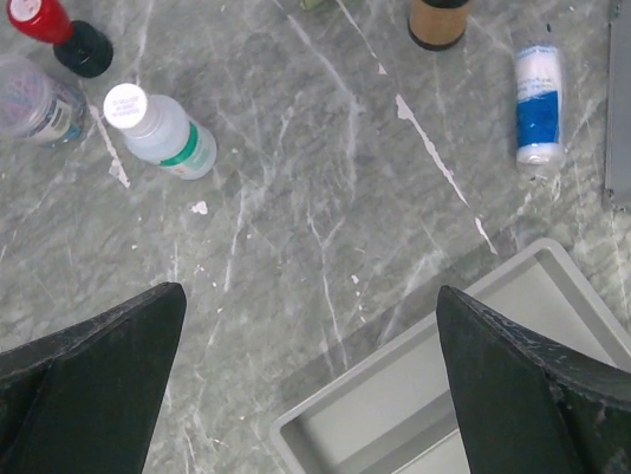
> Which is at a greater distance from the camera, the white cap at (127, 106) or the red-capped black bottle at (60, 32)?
the red-capped black bottle
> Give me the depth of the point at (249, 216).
36.7 centimeters
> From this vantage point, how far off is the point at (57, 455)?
8.4 centimeters
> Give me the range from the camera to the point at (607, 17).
34.2 centimeters
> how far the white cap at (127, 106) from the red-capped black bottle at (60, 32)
12.3 centimeters
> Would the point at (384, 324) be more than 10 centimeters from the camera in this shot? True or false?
true
